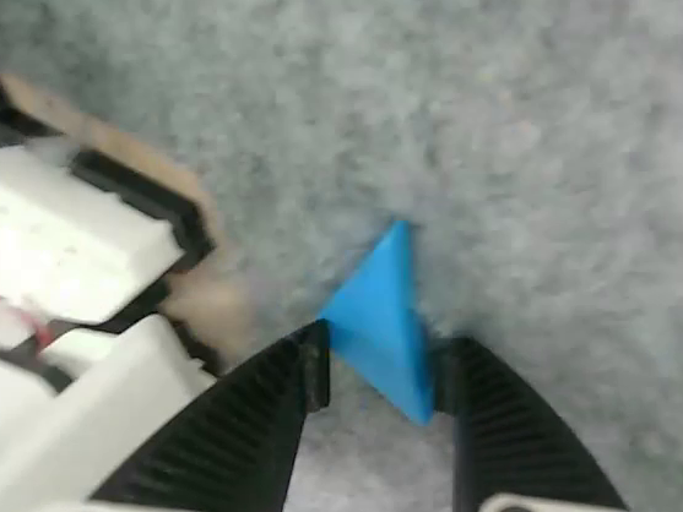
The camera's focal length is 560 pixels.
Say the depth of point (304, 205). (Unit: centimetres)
11.6 cm
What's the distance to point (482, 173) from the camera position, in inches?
3.8 in
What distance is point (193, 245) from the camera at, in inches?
5.3 in
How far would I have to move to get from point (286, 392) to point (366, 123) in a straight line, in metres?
0.052 m
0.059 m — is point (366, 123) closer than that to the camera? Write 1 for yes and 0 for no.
0
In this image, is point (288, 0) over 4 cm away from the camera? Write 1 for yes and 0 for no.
1
